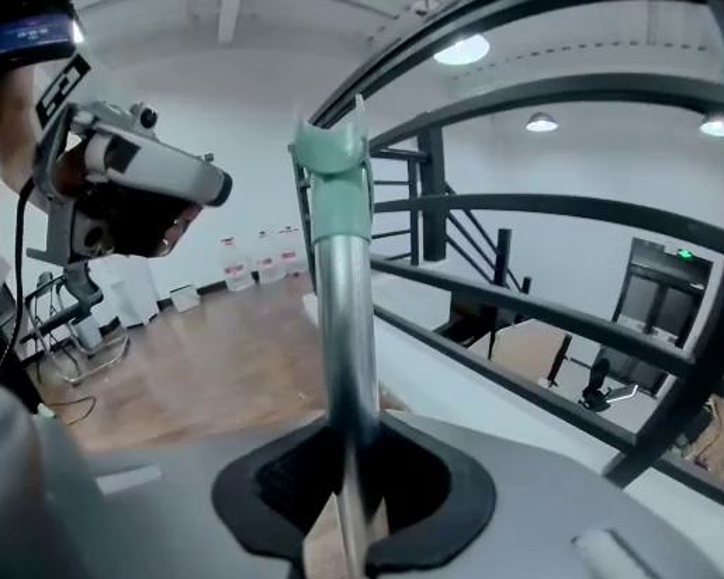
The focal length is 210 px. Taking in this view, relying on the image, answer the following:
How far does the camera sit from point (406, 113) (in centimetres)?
252.7

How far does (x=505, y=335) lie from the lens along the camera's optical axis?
2760mm

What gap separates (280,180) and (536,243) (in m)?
4.98

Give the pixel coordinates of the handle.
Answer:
[343, 305]

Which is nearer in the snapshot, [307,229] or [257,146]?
[307,229]

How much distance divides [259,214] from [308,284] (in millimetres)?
949

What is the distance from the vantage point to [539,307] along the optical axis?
0.978 feet

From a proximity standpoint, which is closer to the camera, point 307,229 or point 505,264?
point 307,229

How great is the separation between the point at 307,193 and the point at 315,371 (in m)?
0.88

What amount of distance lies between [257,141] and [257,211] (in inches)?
28.83

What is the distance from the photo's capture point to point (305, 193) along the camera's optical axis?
105.4 cm

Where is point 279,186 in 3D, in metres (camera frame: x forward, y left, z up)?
(2.054, 0.862, 1.095)

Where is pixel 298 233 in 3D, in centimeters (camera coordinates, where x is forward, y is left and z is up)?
(225.6, 68.9, 61.5)

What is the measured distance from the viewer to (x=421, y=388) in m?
0.56

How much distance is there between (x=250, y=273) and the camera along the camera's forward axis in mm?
2069

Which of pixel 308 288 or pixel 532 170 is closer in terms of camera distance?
pixel 308 288

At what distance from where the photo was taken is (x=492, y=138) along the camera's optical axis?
3.66 meters

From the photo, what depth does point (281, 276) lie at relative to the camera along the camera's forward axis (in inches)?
85.48
